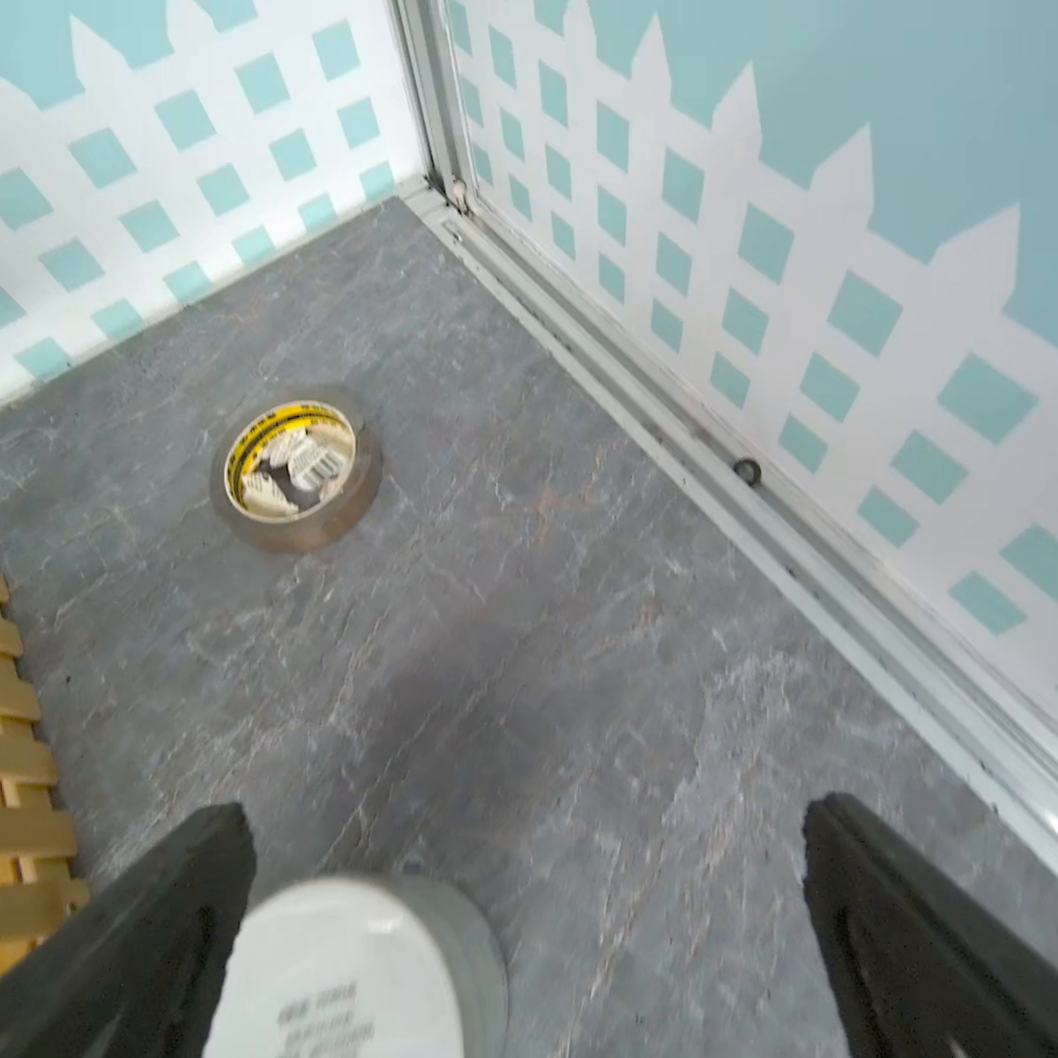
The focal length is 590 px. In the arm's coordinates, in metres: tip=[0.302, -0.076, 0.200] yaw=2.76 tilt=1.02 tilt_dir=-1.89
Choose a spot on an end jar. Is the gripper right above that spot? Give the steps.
End jar: pixel (352, 963)
Where the gripper would land: (572, 888)
Gap right in the picture ≈ -0.061 m
Gap up in the picture ≈ -0.020 m
Picture right, in the arm's axes = (cos(yaw), sin(yaw)) = (cos(2.76), sin(2.76)) = (-0.928, 0.372)
Picture up, in the arm's axes = (-sin(yaw), cos(yaw)) = (-0.372, -0.928)
Move = gap right × picture right + gap up × picture up = -0.061 × (-0.928, 0.372) + (-0.020) × (-0.372, -0.928) = (0.064, -0.004) m
Goal = tip + move = (0.302, -0.076) + (0.064, -0.004) = (0.366, -0.080) m
Distance to move = √(0.064² + (-0.004)²) = 0.064 m
Lined up (within 0.02 m)? 0.064 ≥ 0.02, so no
